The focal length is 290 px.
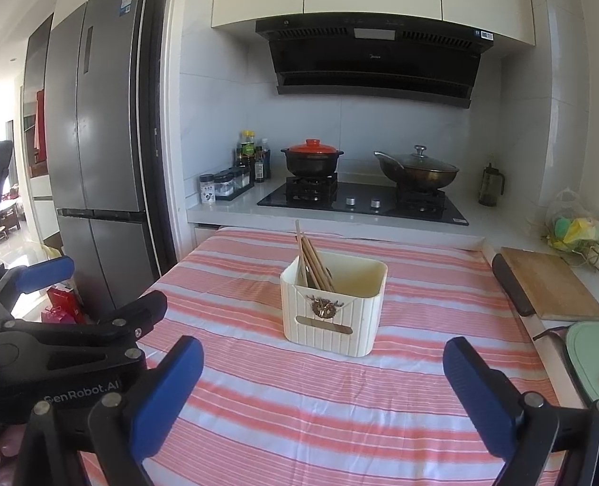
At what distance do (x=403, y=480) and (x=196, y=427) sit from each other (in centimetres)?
28.3

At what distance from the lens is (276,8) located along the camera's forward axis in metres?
0.822

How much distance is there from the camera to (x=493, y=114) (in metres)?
1.070

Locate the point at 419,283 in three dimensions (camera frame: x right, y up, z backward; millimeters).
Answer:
(287, -96, -655)

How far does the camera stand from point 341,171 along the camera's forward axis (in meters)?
1.400

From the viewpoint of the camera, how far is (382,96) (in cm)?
113.8

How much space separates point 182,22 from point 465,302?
1206 mm

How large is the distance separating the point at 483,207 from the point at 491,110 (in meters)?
0.499

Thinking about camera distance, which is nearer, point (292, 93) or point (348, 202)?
point (348, 202)

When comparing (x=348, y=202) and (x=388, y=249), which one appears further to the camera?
(x=348, y=202)

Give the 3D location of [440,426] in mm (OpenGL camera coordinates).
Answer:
(193, -259, -313)

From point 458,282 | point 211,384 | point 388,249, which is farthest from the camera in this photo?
point 388,249

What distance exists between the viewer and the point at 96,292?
1.361 m

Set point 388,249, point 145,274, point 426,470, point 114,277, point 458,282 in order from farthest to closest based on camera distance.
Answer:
point 114,277
point 145,274
point 388,249
point 458,282
point 426,470

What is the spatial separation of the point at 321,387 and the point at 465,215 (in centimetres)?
88.0

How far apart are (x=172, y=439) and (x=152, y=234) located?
2.846 feet

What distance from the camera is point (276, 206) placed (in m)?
1.026

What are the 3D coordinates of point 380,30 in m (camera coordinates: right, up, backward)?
(0.280, 0.790, -0.830)

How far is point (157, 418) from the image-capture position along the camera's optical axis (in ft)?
0.246

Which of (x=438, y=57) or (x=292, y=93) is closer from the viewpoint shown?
(x=438, y=57)

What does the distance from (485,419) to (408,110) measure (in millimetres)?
1389

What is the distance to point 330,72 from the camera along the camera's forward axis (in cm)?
110.5

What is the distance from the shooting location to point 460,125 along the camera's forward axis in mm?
1146
